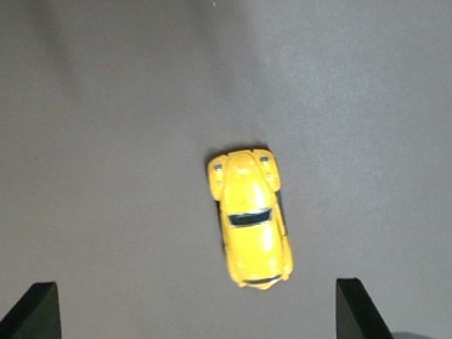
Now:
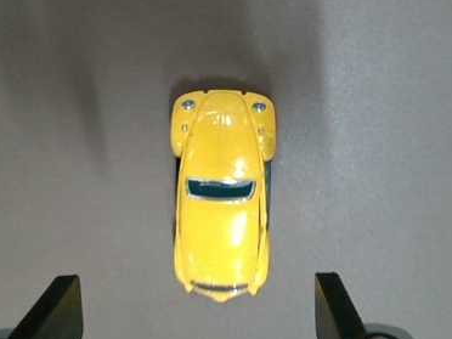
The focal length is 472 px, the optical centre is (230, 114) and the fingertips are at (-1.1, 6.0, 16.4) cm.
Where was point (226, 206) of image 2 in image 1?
[256, 228]
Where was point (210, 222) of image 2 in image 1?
[248, 240]
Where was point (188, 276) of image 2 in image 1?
[240, 277]
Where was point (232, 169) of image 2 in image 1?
[255, 203]
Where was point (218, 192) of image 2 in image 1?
[249, 220]
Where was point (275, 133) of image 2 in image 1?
[278, 173]
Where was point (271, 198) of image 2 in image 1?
[285, 214]
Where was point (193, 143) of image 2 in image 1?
[227, 191]
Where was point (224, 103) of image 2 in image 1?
[240, 161]
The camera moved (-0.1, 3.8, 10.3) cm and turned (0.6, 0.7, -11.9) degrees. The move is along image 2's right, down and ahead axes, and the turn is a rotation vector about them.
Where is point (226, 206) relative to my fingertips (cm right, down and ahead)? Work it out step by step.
In image 1: (256, 228)
Lens distortion: small, but the point shifts too little to triangulate reliably
Estimated depth ~ 19.3 cm
Right of the camera = (x - centre x) * depth / focal length = (226 - 230) * 19.3 / 472 = -0.2 cm
Down from the camera = (y - centre y) * depth / focal length = (206 - 114) * 19.3 / 472 = 3.8 cm
Offset = (right, down, depth) - fingertips = (-0.2, 3.8, 19.3) - (-1.1, 6.0, 16.4) = (0.9, -2.2, 2.9) cm
Would the fingertips close on that exact spot? no
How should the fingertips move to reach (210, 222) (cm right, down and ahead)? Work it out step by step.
In image 1: (248, 240)
Lens distortion: small, but the point shifts too little to triangulate reliably
Estimated depth ~ 19.6 cm
Right of the camera = (x - centre x) * depth / focal length = (210 - 230) * 19.6 / 472 = -0.8 cm
Down from the camera = (y - centre y) * depth / focal length = (222 - 114) * 19.6 / 472 = 4.5 cm
Offset = (right, down, depth) - fingertips = (-0.8, 4.5, 19.6) - (-1.1, 6.0, 16.4) = (0.3, -1.5, 3.2) cm
Would the fingertips close on that exact spot? no
